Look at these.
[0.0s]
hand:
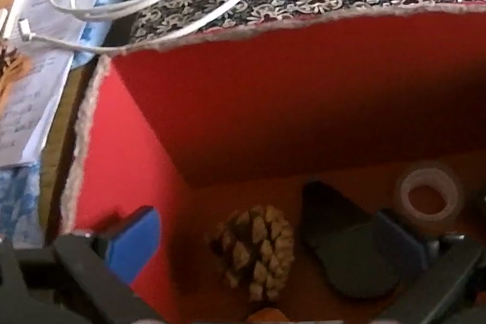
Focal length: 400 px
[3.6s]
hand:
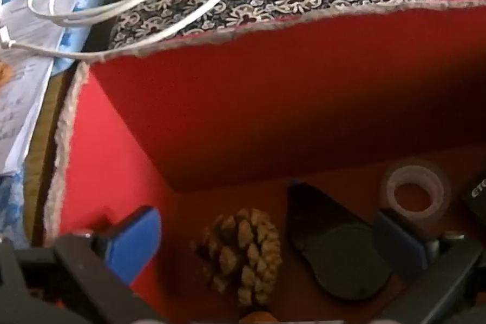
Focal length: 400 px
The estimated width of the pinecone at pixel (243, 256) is 1.7 inches.
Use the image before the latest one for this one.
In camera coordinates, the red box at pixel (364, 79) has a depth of 7.2 inches.
